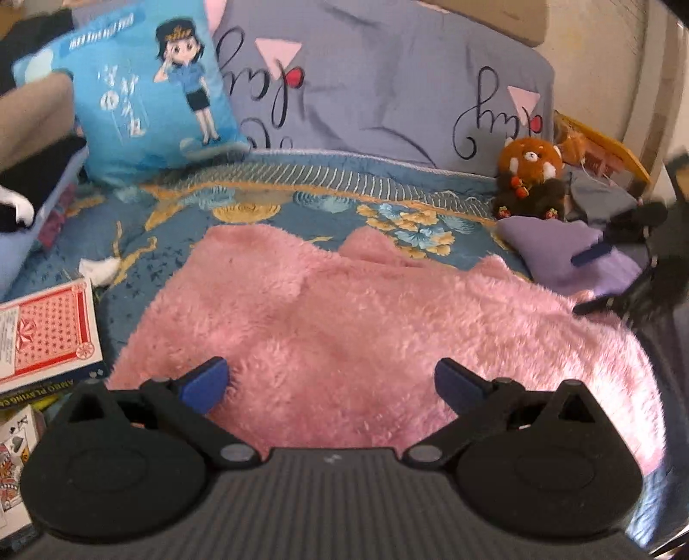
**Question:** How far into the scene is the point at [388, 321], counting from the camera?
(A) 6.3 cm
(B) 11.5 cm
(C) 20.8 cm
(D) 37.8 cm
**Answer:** C

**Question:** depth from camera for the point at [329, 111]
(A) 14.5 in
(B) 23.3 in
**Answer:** B

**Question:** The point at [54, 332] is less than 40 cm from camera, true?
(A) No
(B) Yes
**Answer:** B

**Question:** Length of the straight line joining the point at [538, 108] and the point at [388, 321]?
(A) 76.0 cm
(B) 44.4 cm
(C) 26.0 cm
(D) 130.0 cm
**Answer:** A

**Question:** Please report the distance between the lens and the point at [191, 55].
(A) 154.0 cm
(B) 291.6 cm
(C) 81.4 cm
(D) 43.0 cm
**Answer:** D

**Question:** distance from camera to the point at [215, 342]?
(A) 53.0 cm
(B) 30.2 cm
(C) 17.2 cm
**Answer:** C

